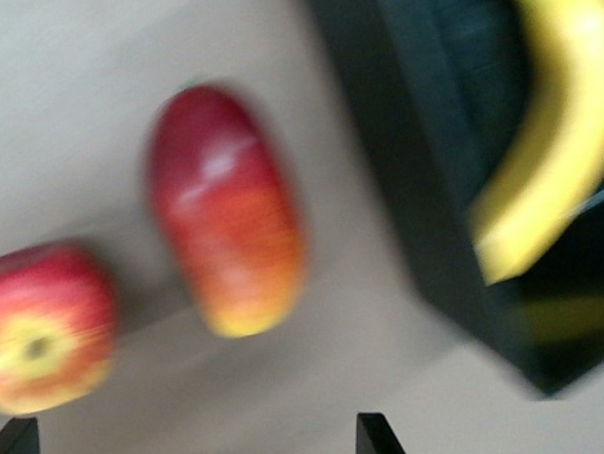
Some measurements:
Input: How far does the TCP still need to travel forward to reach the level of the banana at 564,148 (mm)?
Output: Looks like 137 mm.
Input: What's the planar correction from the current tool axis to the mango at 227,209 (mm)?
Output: It's 7 mm to the right and 63 mm up in the gripper's frame.
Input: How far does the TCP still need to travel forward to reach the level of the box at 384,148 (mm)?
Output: Looks like 105 mm.
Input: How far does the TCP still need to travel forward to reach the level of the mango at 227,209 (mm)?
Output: Looks like 68 mm.
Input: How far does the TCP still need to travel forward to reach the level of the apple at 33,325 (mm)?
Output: Looks like 46 mm.
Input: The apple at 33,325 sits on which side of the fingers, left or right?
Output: Confirmed: left.
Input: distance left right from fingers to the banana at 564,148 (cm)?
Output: Just about 19.1 cm to the right.
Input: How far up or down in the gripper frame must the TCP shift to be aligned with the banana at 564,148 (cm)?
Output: You'd move 9.2 cm up.
